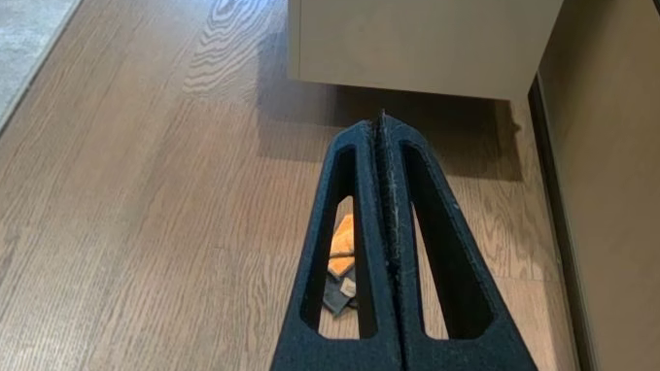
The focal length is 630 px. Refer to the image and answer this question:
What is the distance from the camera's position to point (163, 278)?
2.864 ft

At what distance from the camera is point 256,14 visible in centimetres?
127.9

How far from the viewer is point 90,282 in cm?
86.5

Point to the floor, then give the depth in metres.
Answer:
(120, 282), 0.867 metres

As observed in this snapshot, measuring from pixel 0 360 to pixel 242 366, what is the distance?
305 millimetres

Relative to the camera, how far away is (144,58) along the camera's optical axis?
1.167 metres

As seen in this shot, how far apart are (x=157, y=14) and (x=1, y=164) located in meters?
0.453

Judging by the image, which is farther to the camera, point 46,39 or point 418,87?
point 46,39

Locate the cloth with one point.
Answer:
[343, 238]

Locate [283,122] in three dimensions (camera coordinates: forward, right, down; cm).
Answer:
(108.4, -8.3, -11.2)

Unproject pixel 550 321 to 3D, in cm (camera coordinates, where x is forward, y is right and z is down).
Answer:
(86.4, 30.1, 18.6)

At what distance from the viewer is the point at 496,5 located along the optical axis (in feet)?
2.835

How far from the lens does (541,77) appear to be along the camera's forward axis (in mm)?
1082

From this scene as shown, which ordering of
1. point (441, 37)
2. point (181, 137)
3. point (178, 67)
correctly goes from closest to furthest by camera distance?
point (441, 37), point (181, 137), point (178, 67)

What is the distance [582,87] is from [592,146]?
101mm

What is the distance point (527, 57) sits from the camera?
3.041ft

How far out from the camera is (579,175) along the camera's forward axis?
87.6cm

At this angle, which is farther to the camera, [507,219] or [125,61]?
[125,61]

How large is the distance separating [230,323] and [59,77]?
0.597 meters
